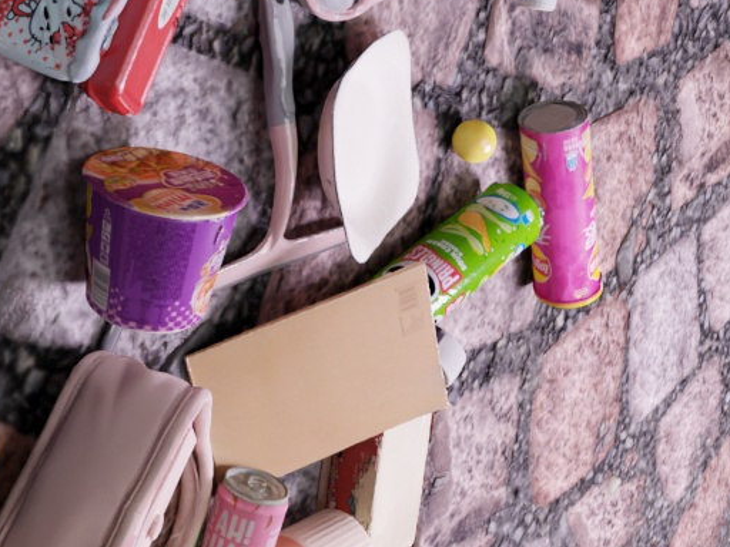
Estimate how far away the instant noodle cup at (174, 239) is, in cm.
88.9
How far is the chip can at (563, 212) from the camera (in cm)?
132.2
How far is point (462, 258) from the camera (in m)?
1.15
